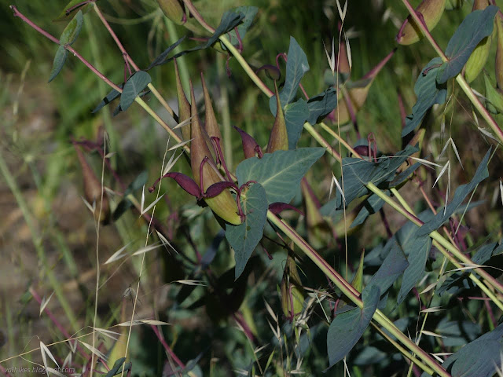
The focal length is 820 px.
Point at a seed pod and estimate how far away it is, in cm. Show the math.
Location: (207, 171)
Edges: (190, 83), (231, 223)
Span in pixels = sqrt((231 - 190)^2 + (223 - 83)^2) = 146 px
Real span ≈ 9.0 cm
Depth = focal length * real span / span in pixels = 820 * 9.0 / 146 = 50.5 cm
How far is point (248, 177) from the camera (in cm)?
52.8
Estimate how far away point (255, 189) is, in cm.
50.7
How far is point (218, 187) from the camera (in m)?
0.494
